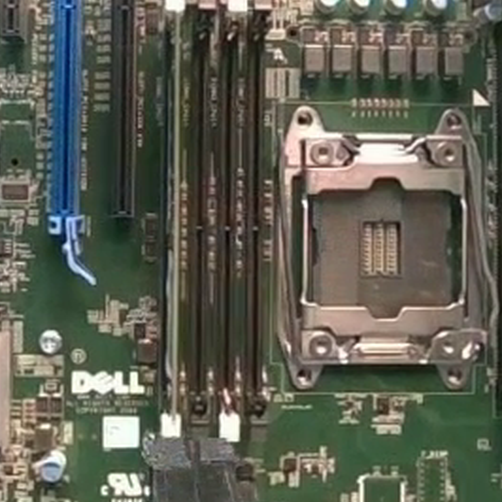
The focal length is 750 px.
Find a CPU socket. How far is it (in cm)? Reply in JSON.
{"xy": [376, 233], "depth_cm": 27.5}
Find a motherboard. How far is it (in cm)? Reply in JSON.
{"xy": [225, 146], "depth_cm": 27.6}
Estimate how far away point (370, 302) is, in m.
0.273
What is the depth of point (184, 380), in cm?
27.0
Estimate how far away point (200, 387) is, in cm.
27.0
